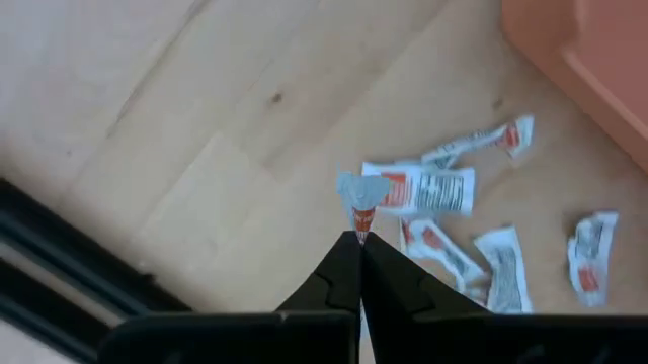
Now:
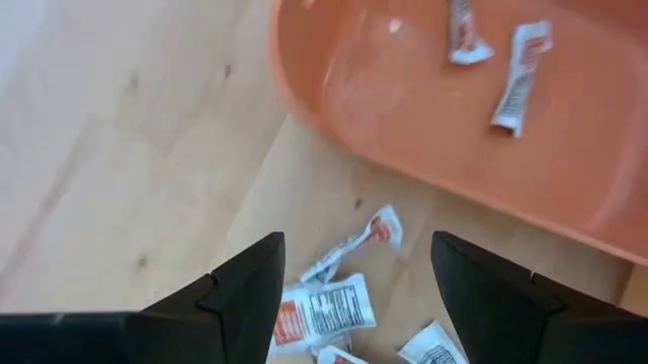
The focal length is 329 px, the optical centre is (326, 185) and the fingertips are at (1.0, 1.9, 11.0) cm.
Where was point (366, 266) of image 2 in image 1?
[480, 165]
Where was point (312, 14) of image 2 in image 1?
out of view
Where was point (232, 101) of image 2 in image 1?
out of view
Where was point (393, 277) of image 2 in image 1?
[497, 181]
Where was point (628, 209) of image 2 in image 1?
out of view
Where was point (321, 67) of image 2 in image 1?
out of view
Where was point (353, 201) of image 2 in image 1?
[494, 99]
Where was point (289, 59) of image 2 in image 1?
out of view
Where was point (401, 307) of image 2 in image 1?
[492, 207]
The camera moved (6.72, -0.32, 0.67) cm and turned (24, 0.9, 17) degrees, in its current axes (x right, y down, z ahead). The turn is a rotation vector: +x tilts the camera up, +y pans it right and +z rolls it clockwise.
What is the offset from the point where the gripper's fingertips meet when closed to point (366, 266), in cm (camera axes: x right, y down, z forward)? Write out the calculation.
In image 1: (480, 165)
Lens distortion: small
Without the rotation = (480, 165) rotated by (-24, -0.9, -17) degrees = (487, 259)
Disparity in x = 487 - 366 = 121 px
Pixels from centre = 487 - 326 = 161 px
Depth = (focal length * move right - pixels from centre * move ahead) / disparity = (329 * 6.72 - 161 * 0.67) / 121 = (2210.88 - 107.87) / 121 = 2103.01 / 121 = 17.4 cm
Right of the camera = (x - centre x) * depth / focal length = (366 - 326) * 17.4 / 329 = 2.1 cm
Down from the camera = (y - centre y) * depth / focal length = (266 - 185) * 17.4 / 329 = 4.3 cm
From the fingertips = (right, down, depth) - fingertips = (2.1, 4.3, 17.4) - (1.0, 1.9, 11.0) = (1.1, 2.4, 6.4) cm
Between the fingers? no
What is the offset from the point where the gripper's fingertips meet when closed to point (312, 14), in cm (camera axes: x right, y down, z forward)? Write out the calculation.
In image 1: out of view, so can't triangulate
Depth ~ 13.8 cm
Right of the camera = (x - centre x) * depth / focal length = (312 - 326) * 13.8 / 329 = -0.6 cm
Down from the camera = (y - centre y) * depth / focal length = (14 - 185) * 13.8 / 329 = -7.2 cm
From the fingertips = (right, down, depth) - fingertips = (-0.6, -7.2, 13.8) - (1.0, 1.9, 11.0) = (-1.6, -9.1, 2.8) cm
Between the fingers? no
